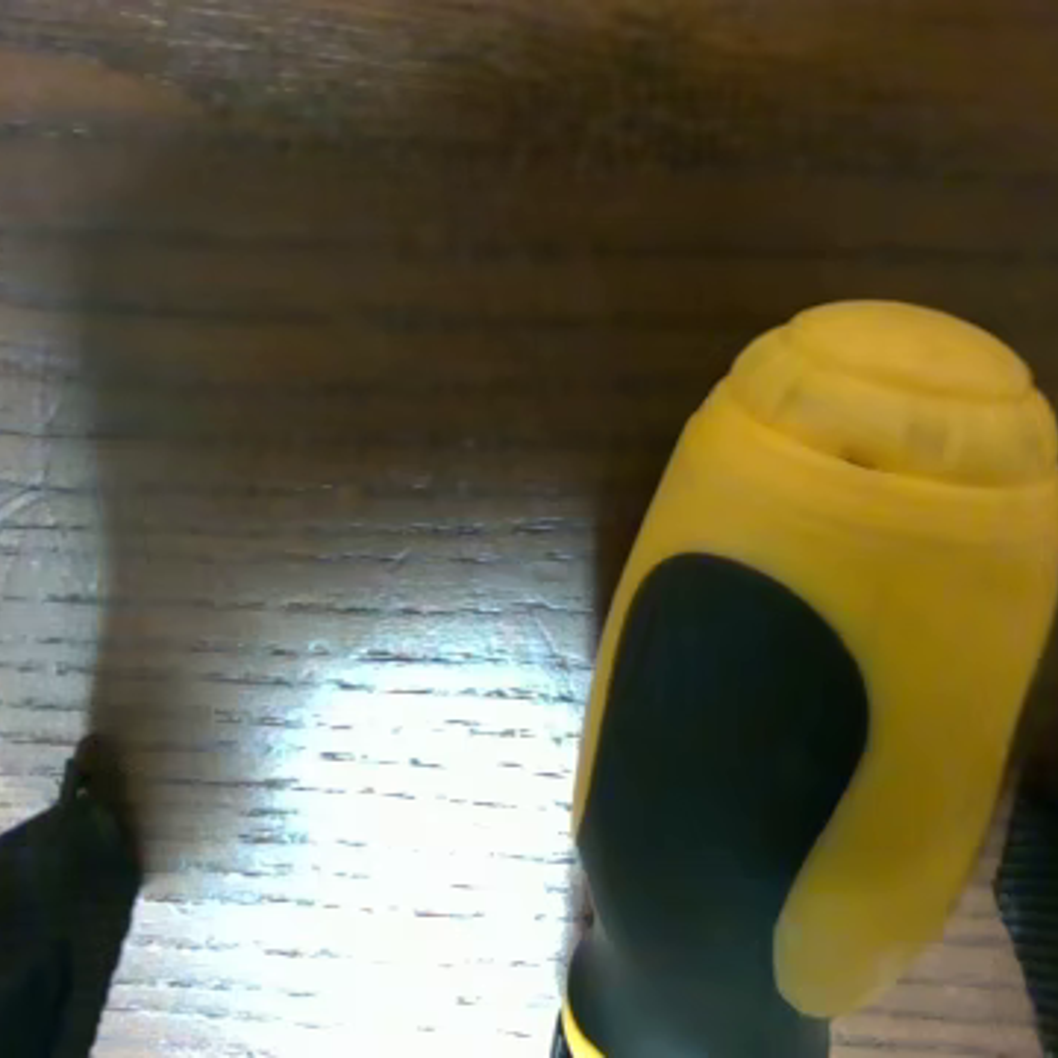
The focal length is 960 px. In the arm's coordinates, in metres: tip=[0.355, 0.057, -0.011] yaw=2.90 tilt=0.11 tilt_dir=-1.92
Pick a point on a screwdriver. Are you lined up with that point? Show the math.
Screwdriver: pixel (824, 633)
Going straight down, the gripper lands at: (556, 875)
Gap right in the picture ≈ 0.015 m
Gap up in the picture ≈ 0.040 m
Picture right, in the arm's axes = (cos(yaw), sin(yaw)) = (cos(2.90), sin(2.90)) = (-0.971, 0.239)
Picture up, in the arm's axes = (-sin(yaw), cos(yaw)) = (-0.239, -0.971)
Move = gap right × picture right + gap up × picture up = 0.015 × (-0.971, 0.239) + 0.040 × (-0.239, -0.971) = (-0.024, -0.035) m
Goal = tip + move = (0.355, 0.057) + (-0.024, -0.035) = (0.331, 0.022) m
Distance to move = √((-0.024)² + (-0.035)²) = 0.042 m
Lined up (within 0.02 m)? 0.042 ≥ 0.02, so no
